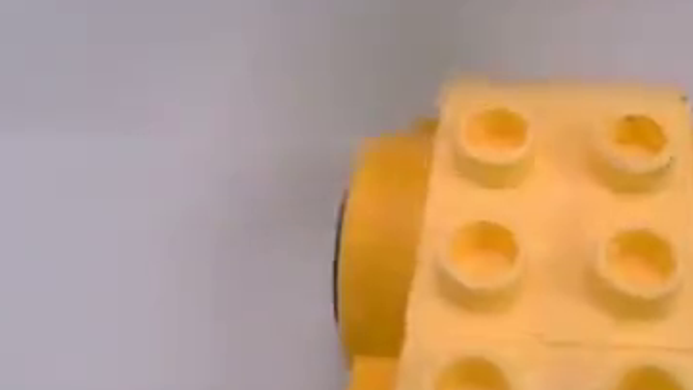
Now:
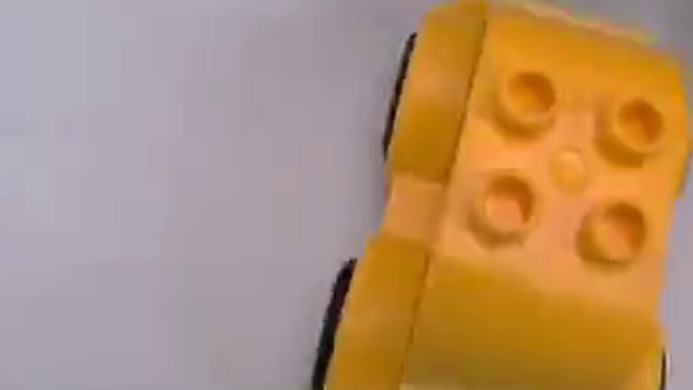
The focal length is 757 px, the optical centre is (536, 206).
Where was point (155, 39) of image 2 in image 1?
[122, 273]
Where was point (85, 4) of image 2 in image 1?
[41, 249]
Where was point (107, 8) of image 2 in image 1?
[66, 249]
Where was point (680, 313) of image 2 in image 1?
out of view
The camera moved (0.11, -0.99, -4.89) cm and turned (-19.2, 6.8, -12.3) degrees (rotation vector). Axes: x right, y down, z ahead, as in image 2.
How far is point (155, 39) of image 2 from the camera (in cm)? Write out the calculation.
Match in image 1: (122, 273)
Lens distortion: small
Without the rotation = (122, 273) rotated by (19.2, -6.8, 12.3) degrees = (-5, -103)
Disparity in x = -5 - 155 = -160 px
Pixels from centre = -5 - 536 = -541 px
Depth = (focal length * move right - pixels from centre * move ahead) / disparity = (757 * 0.11 - (-541) * (-4.89)) / (-160) = (83.27 - 2645.49) / (-160) = -2562.22 / (-160) = 16.0 cm
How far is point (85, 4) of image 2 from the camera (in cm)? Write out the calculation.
Match in image 1: (41, 249)
Lens distortion: small
Without the rotation = (41, 249) rotated by (19.2, -6.8, 12.3) degrees = (-107, -156)
Disparity in x = -107 - 85 = -192 px
Pixels from centre = -107 - 536 = -643 px
Depth = (focal length * move right - pixels from centre * move ahead) / disparity = (757 * 0.11 - (-643) * (-4.89)) / (-192) = (83.27 - 3144.27) / (-192) = -3061 / (-192) = 15.9 cm
